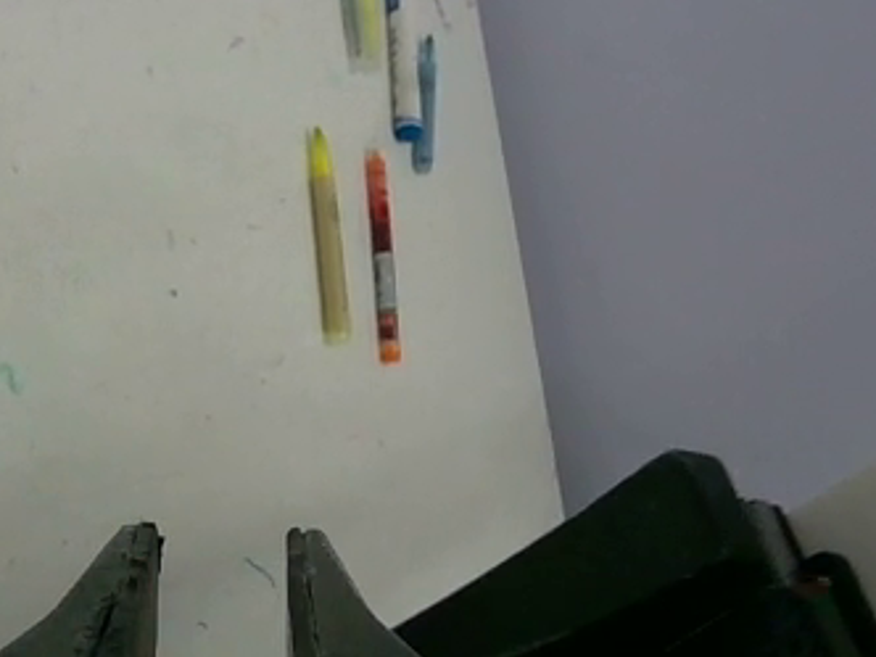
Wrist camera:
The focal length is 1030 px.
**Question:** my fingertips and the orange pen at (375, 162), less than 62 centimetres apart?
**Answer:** Yes

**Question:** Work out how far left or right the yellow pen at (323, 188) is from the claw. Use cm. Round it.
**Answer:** Right by 2 centimetres

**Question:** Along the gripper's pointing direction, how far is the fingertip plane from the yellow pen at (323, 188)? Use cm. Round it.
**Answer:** About 32 centimetres

